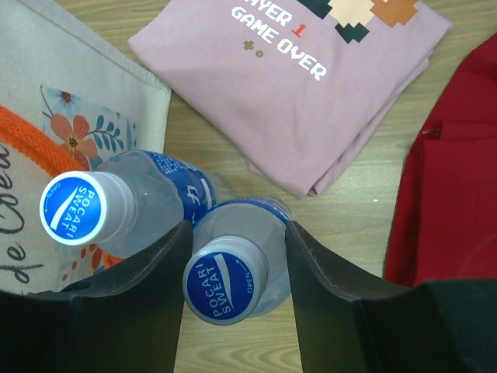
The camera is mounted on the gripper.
Moving forward 7 cm, would the gripper's fingertips go farther than the bright pink cloth at (299, 93)?
No
To place the red garment at (444, 227) at the bright pink cloth at (299, 93), would a person move it down or up in the picture?
Up
For the bright pink cloth at (299, 93), the stationary target, which direction must the red garment at (444, 227) be moved horizontally in the image?
Left
If the gripper moves 14 cm straight forward, do its fingertips overshoot the position level with the red garment at (444, 227)?
Yes
